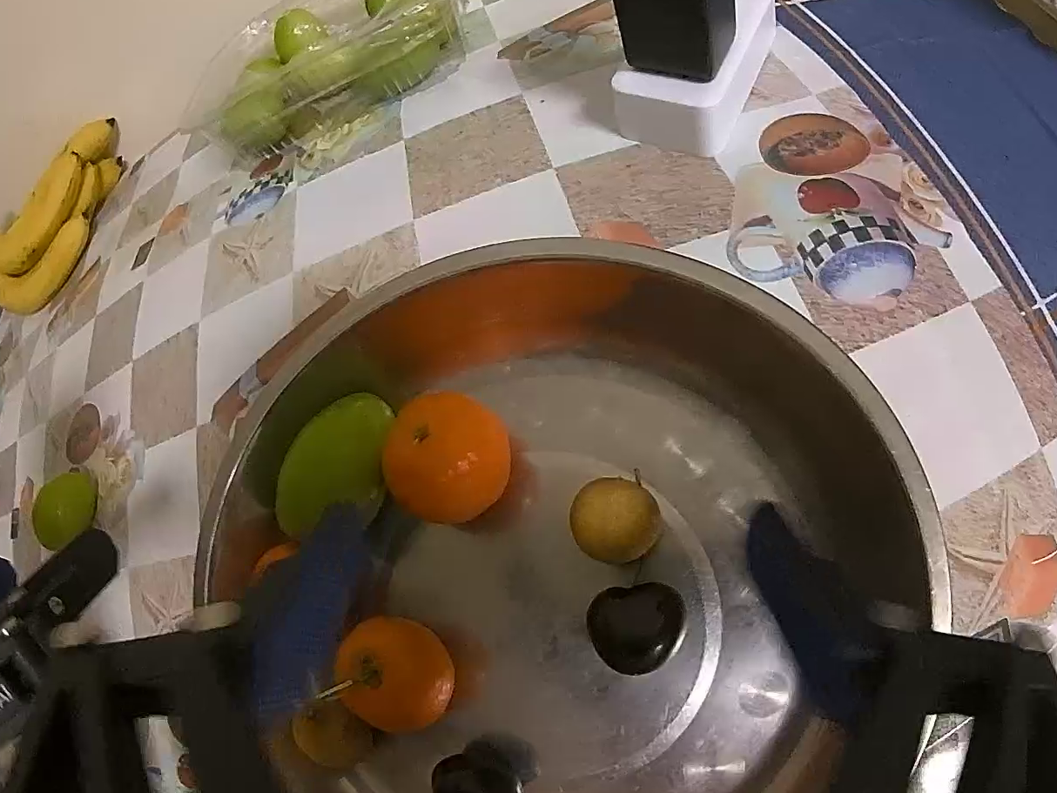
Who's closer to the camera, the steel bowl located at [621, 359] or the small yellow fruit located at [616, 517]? the small yellow fruit
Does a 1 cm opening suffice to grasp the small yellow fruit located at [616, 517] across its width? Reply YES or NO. NO
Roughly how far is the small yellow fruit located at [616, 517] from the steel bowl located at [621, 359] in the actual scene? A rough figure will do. 5 cm
